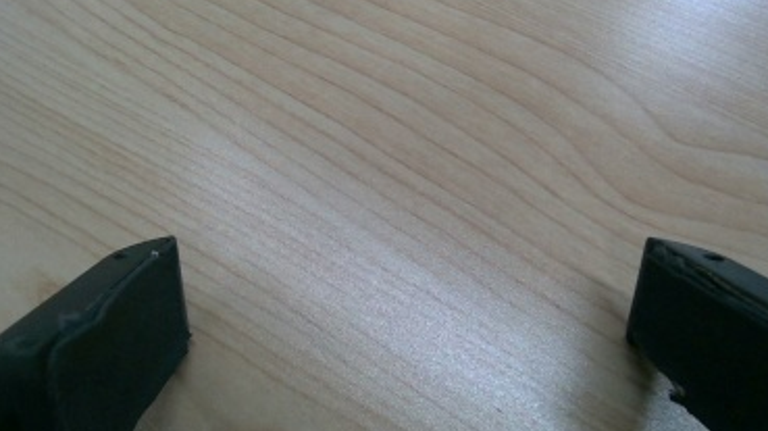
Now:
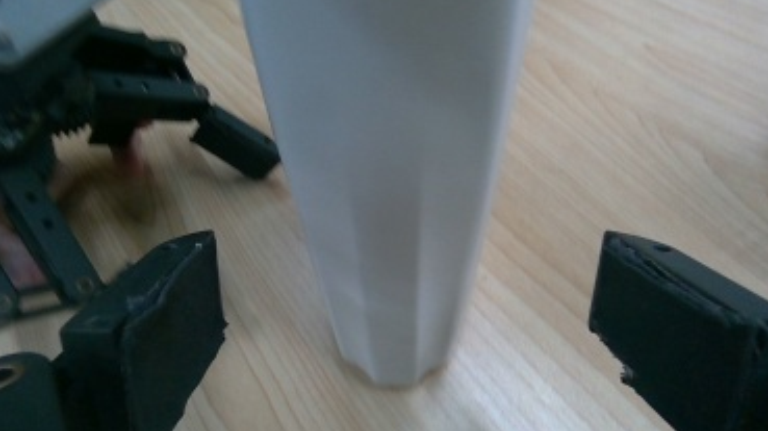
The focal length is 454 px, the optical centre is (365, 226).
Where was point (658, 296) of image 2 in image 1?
on the gripper
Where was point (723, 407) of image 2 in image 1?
on the gripper
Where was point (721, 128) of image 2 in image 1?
out of view
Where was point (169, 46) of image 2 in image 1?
out of view
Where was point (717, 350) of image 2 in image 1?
on the gripper
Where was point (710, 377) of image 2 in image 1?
on the gripper
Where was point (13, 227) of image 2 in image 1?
out of view
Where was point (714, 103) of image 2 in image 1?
out of view
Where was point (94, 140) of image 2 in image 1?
out of view
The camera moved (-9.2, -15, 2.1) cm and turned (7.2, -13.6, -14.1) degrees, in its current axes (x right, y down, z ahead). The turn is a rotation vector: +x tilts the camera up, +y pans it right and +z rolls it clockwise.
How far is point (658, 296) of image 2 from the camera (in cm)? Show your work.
In image 1: it moves with the camera, so can't triangulate
Depth ≈ 7.5 cm
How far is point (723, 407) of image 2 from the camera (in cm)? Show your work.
In image 1: it moves with the camera, so can't triangulate
Depth ≈ 6.4 cm
